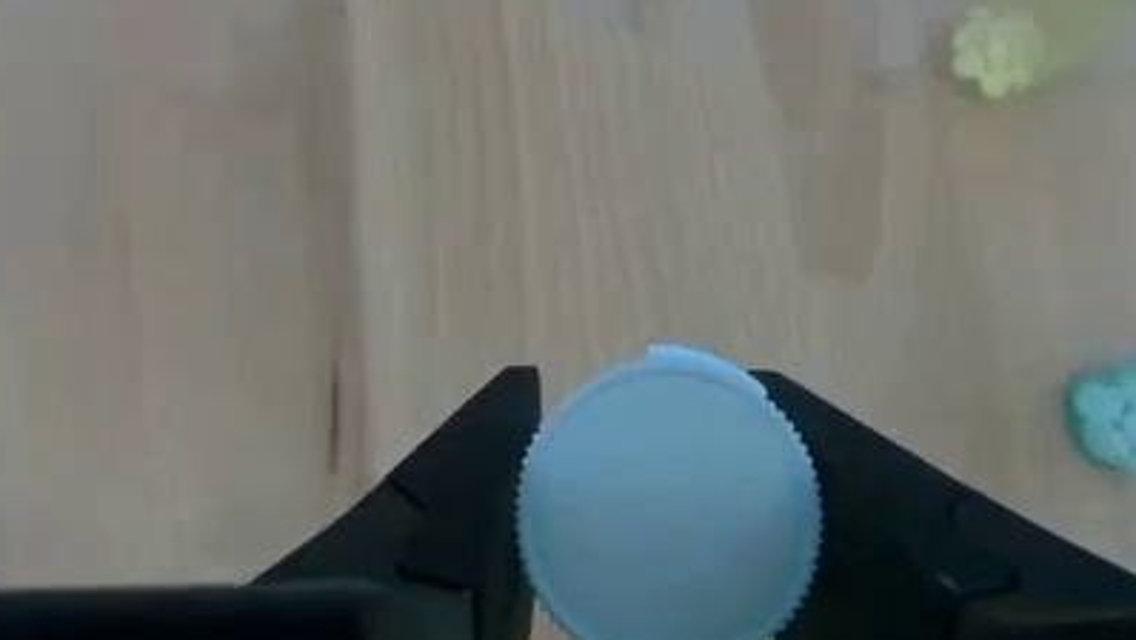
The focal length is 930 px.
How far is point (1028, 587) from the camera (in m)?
0.060
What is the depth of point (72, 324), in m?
0.232
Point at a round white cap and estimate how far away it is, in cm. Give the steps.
Pixel: (672, 495)
Endpoints: (538, 597), (797, 441)
Size in the image = √((797 − 538)² + (597 − 441)²) = 302 px
Physical size ≈ 2.6 cm
Distance = focal length × physical size ÷ size in the image = 930 × 2.6 ÷ 302 = 8.0 cm
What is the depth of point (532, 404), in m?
0.097
